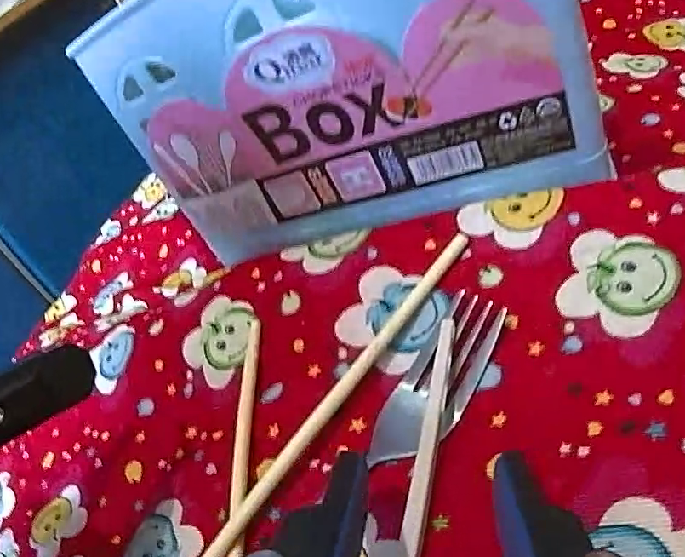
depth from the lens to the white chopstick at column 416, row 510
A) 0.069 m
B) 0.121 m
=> B
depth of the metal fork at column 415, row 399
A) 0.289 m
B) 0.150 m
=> B
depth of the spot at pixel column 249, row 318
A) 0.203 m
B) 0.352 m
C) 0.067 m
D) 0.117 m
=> A
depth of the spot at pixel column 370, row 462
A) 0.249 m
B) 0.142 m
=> B
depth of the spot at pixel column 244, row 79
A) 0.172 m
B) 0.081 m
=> A
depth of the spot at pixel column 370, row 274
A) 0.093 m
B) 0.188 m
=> B
